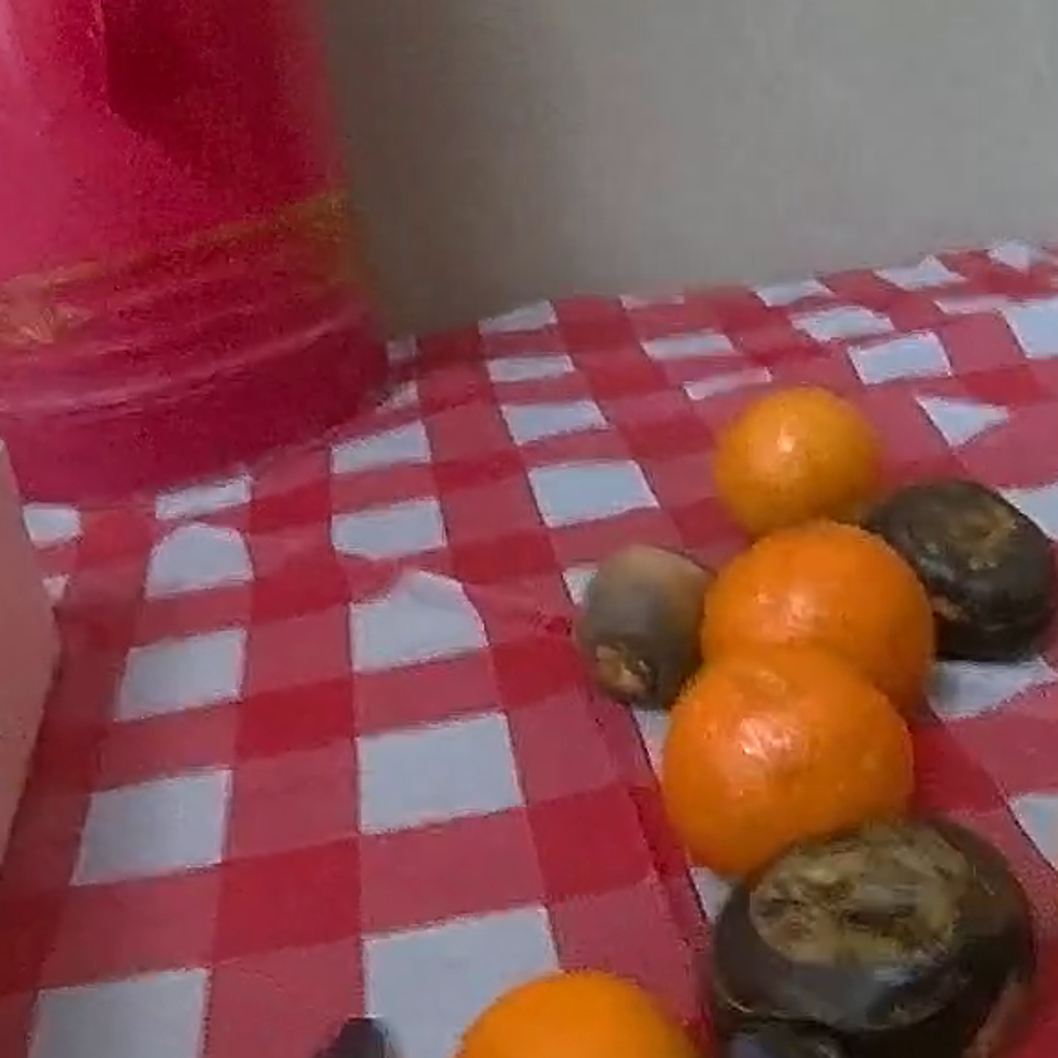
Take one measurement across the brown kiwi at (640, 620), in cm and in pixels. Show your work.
True span: about 3.1 cm
Edges: (628, 703), (651, 545)
Span in the image = sqrt((651 - 628)^2 + (703 - 545)^2) = 160 px
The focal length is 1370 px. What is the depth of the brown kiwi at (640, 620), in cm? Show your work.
Distance from the camera = focal length * true span / span in the image = 1370 * 3.1 / 160 = 26.5 cm
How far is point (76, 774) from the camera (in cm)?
27.7
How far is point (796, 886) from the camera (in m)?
0.17
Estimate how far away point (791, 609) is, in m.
0.23
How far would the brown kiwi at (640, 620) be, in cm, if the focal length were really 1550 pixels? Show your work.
Distance from the camera = focal length * true span / span in the image = 1550 * 3.1 / 160 = 30.0 cm
